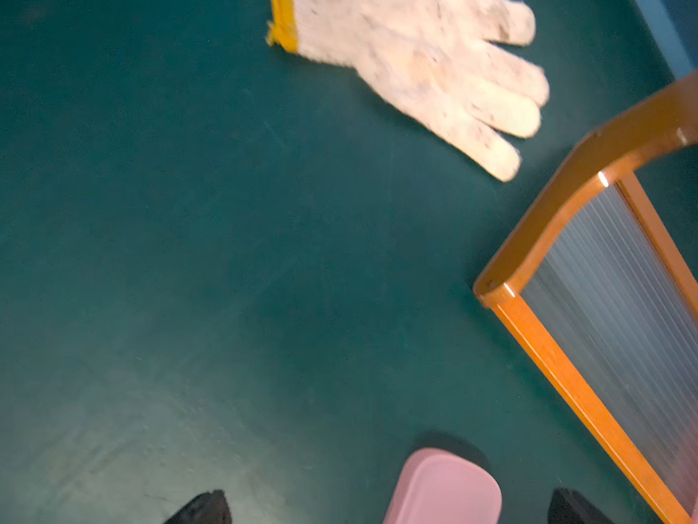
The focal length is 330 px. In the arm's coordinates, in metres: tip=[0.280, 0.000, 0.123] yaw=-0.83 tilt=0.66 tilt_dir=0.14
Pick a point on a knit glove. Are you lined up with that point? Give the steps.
Knit glove: at (434, 70)
Where the gripper would land, going straight down: (315, 411)
Gap right in the image ≈ 0.077 m
Gap up in the image ≈ 0.210 m
Image right, in the arm's axes = (cos(yaw), sin(yaw)) = (cos(-0.83), sin(-0.83)) = (0.675, -0.738)
Image up, in the arm's axes = (-sin(yaw), cos(yaw)) = (0.738, 0.675)
Move = gap right * image right + gap up * image up = 0.077 * (0.675, -0.738) + 0.210 * (0.738, 0.675) = (0.207, 0.085) m
Target = tip + move = (0.280, 0.000) + (0.207, 0.085) = (0.487, 0.085) m
Length of the move = sqrt(0.207^2 + 0.085^2) = 0.224 m
Lined up (within 0.02 m)? 0.224 >= 0.02, so no
